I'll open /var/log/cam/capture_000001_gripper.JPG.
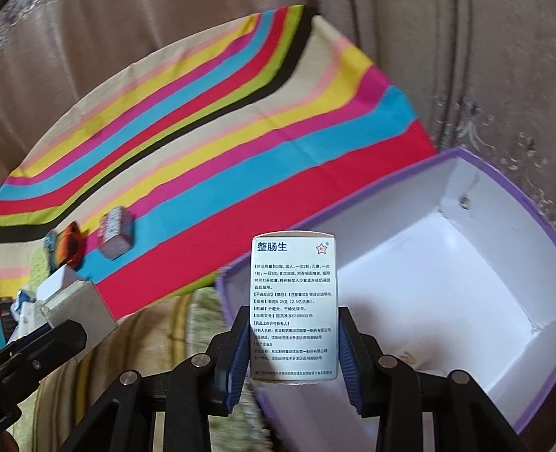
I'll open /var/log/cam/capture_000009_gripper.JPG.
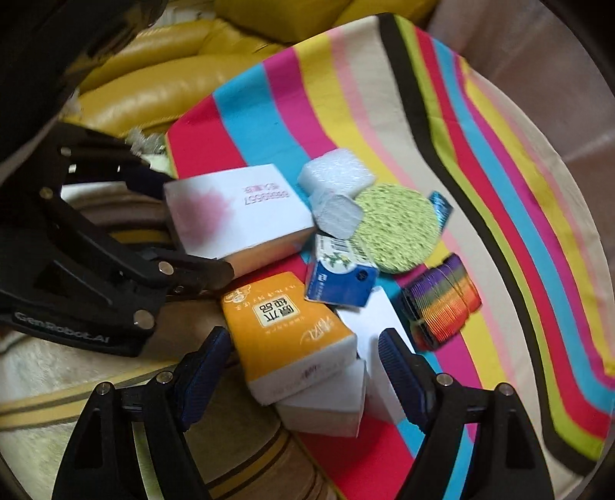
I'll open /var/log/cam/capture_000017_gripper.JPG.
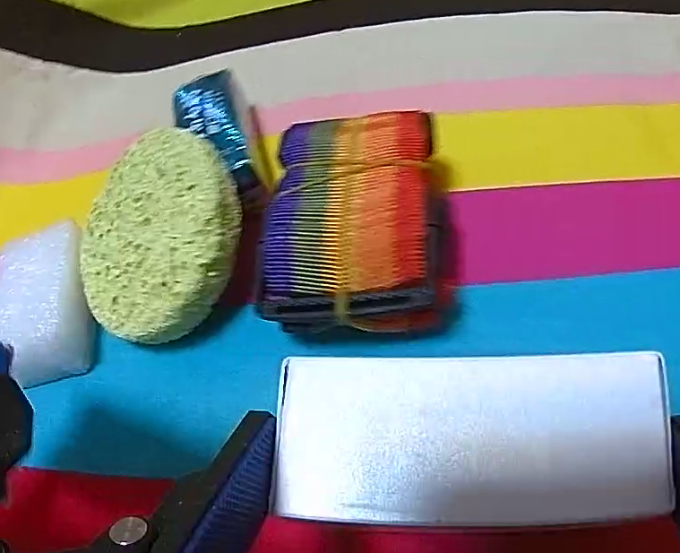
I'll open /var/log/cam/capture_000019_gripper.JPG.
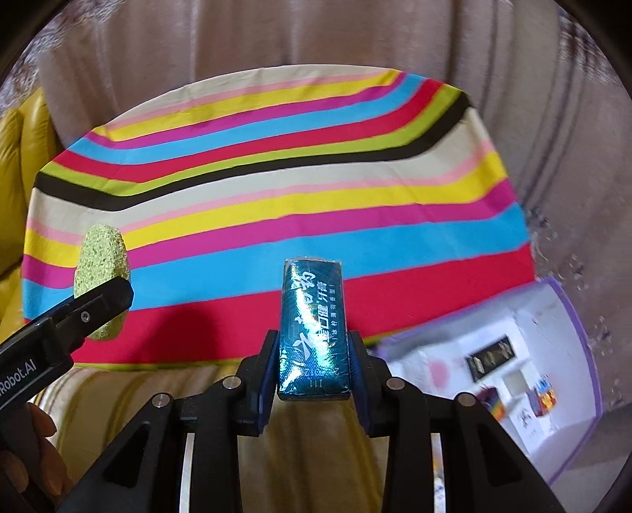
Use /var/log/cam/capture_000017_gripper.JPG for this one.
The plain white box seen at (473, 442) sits 10.1 centimetres from the camera.
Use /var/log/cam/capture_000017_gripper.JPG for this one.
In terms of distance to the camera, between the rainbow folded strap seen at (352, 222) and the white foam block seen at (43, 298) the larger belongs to the white foam block.
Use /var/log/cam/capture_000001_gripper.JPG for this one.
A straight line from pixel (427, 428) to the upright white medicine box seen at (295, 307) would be 22.6 centimetres long.
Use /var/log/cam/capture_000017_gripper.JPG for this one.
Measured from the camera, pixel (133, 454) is 18.1 centimetres away.
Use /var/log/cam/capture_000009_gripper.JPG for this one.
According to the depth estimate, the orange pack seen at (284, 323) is 11.2 centimetres from the camera.
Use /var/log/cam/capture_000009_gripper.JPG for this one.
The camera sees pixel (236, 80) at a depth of 20.1 centimetres.
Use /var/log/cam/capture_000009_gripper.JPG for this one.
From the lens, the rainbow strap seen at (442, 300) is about 15.9 centimetres away.
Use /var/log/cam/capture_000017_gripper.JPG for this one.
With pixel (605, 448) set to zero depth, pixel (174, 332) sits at 9.5 centimetres.
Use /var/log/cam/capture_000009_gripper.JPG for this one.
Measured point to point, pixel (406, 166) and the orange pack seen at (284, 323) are 25.4 centimetres apart.
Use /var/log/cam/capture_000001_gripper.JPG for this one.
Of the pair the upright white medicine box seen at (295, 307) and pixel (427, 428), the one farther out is pixel (427, 428).
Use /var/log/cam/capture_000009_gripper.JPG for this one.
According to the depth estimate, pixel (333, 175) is 19.2 centimetres from the camera.
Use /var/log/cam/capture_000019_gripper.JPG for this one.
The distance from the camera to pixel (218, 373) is 16.5 centimetres.
